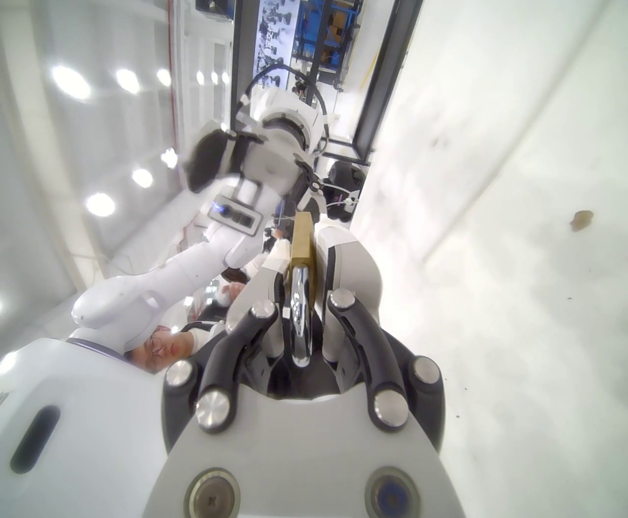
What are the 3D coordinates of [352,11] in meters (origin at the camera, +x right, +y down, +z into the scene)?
(0.544, -3.186, 3.017)

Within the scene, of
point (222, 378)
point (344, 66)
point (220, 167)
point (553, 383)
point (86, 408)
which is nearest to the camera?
point (222, 378)

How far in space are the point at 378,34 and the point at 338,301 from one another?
3236mm

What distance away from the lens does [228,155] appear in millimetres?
210

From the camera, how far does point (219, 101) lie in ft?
15.652

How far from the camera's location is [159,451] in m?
0.258

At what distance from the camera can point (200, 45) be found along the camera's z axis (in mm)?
4070

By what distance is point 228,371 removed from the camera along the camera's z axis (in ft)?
0.218

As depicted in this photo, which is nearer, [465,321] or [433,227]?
[465,321]

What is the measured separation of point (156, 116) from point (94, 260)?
253.9cm

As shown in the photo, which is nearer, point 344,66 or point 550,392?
point 550,392

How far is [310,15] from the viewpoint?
9.497 feet

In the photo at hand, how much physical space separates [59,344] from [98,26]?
419.5 cm

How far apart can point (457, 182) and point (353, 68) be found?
3666 millimetres

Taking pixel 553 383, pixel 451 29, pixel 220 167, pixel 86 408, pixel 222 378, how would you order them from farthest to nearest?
pixel 451 29 > pixel 86 408 > pixel 220 167 > pixel 553 383 > pixel 222 378

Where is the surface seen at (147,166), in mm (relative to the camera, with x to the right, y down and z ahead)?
(-2796, -1381, 3926)

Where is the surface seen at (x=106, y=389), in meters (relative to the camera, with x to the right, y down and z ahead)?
(-0.259, 0.180, 0.277)

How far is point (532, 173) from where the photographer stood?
0.168m

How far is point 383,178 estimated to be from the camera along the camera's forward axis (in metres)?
0.442

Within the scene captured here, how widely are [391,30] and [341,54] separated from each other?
8.143 feet

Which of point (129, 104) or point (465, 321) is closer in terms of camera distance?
point (465, 321)

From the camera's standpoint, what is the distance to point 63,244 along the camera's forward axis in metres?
2.909
